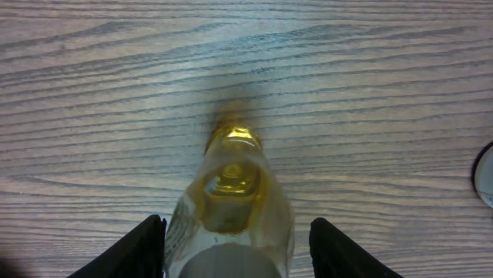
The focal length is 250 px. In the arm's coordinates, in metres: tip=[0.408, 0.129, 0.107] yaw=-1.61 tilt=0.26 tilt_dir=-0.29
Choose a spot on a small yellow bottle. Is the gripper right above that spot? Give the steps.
Small yellow bottle: at (229, 239)
Spot straight below the gripper: (236, 156)
Gap right in the picture ~ -0.005 m
Gap up in the picture ~ 0.011 m (as if seen from straight overhead; perspective puts the point's pixel below the landing spot)
Picture right, in the arm's axes = (cos(yaw), sin(yaw)) = (cos(-1.61), sin(-1.61)) = (-0.039, -0.999)
Picture up, in the arm's axes = (-sin(yaw), cos(yaw)) = (0.999, -0.039)
Move = gap right * picture right + gap up * picture up = -0.005 * (-0.039, -0.999) + 0.011 * (0.999, -0.039) = (0.011, 0.005) m
Target = tip + move = (0.408, 0.129) + (0.011, 0.005) = (0.419, 0.134) m
Length of the move = sqrt(0.011**2 + 0.005**2) = 0.012 m
Lined up (within 0.02 m)? 0.012 < 0.02, so yes
